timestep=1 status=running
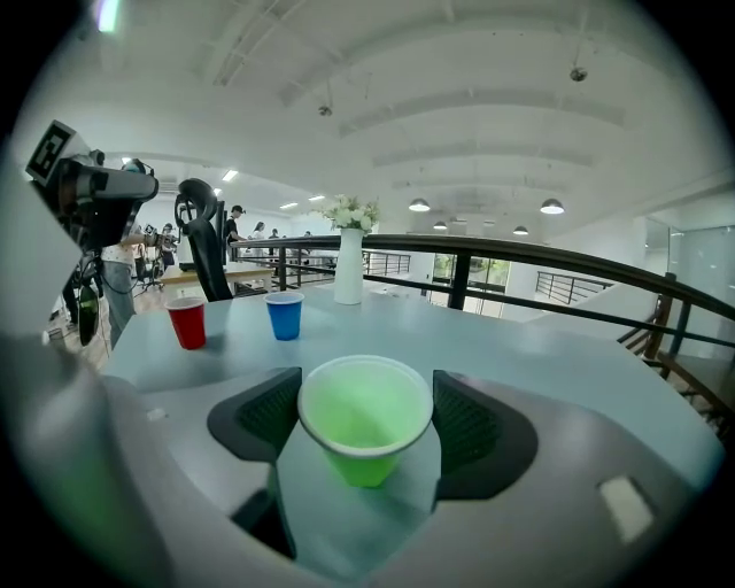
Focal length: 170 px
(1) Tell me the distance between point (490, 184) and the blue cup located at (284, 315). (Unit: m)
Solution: roughly 5.58 metres
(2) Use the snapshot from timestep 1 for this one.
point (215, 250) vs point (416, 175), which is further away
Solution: The farther one is point (416, 175).
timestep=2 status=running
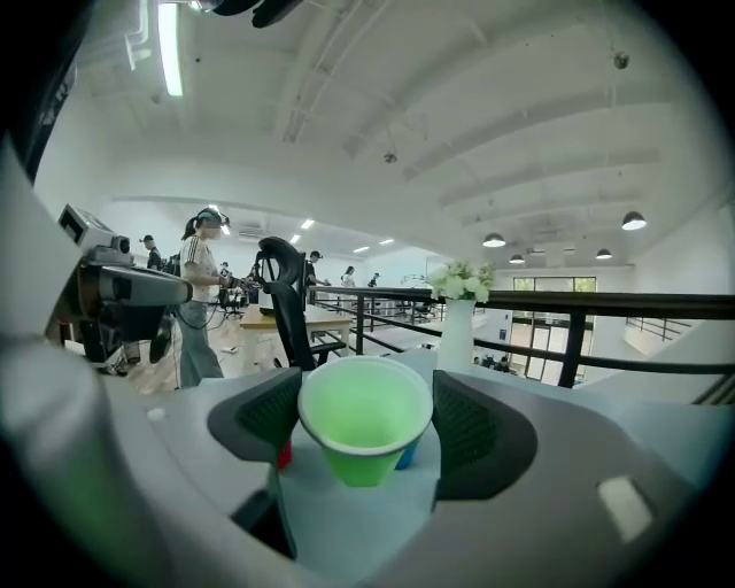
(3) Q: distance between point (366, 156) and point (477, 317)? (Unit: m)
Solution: That's roughly 6.19 metres.
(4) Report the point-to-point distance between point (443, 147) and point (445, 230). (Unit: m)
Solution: Close to 2.39 metres.
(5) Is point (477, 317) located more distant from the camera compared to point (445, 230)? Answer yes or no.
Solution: Yes.
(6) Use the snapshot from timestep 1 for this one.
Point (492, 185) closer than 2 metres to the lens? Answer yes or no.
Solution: No.
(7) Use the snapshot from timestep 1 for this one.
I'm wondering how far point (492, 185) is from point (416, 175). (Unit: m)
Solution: 2.10 metres or so.
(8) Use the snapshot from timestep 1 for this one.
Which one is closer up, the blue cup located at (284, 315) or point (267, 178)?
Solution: The blue cup located at (284, 315), by the look of it.
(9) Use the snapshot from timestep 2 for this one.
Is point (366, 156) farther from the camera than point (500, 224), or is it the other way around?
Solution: Point (500, 224) is farther.
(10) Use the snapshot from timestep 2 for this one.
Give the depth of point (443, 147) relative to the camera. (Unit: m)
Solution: About 2.54 metres from the camera.
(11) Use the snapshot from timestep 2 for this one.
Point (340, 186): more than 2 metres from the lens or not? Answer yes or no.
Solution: Yes.
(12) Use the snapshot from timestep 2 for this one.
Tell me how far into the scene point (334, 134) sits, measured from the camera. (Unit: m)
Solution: It's about 2.37 metres away.
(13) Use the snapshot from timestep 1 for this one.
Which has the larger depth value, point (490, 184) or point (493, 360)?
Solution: Probably point (490, 184).
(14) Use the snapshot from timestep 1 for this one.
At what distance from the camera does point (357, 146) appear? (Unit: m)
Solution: Approximately 3.49 metres.
